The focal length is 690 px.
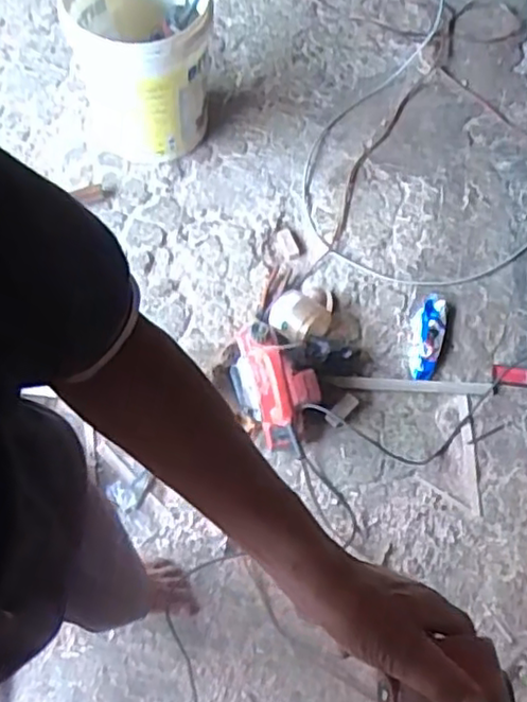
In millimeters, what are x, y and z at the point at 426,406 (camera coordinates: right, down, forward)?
(333, 114, 1402)

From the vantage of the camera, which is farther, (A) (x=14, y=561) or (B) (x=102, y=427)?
(A) (x=14, y=561)

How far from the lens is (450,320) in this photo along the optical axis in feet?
4.798

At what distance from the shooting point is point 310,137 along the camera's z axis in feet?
5.567

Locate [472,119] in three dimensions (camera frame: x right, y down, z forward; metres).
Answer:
(0.505, -0.560, 1.684)

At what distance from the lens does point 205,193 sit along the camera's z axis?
5.356 feet

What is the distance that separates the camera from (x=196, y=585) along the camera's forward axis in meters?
1.269

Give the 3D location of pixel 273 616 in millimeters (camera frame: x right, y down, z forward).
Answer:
(17, 487, 1258)

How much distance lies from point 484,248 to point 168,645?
3.446ft

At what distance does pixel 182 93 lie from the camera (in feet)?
4.964

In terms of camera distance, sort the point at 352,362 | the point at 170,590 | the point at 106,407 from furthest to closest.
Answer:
the point at 352,362, the point at 170,590, the point at 106,407

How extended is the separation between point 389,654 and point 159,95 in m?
1.365

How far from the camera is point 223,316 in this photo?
150.3cm

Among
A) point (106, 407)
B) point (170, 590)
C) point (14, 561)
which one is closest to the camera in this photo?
point (106, 407)

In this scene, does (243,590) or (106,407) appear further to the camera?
(243,590)

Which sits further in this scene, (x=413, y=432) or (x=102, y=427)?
(x=413, y=432)

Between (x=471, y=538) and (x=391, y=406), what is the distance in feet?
0.970

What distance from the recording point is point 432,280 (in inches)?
59.52

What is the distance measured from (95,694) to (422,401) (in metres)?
0.819

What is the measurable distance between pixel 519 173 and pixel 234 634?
119.8 cm

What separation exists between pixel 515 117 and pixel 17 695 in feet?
5.365

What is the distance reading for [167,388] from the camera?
45.5 centimetres

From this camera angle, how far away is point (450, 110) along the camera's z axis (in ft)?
5.530
